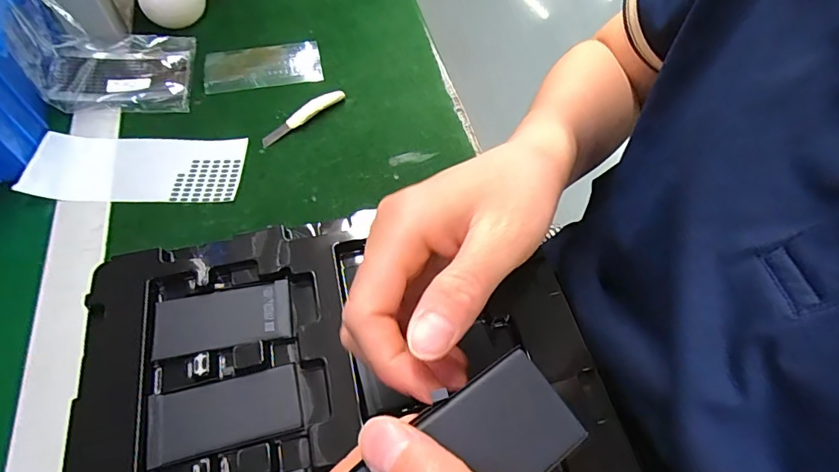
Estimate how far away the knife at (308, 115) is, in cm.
41.9
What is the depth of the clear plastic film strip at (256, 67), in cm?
46.3
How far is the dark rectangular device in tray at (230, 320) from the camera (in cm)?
27.6
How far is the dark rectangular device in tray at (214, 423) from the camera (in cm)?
24.8
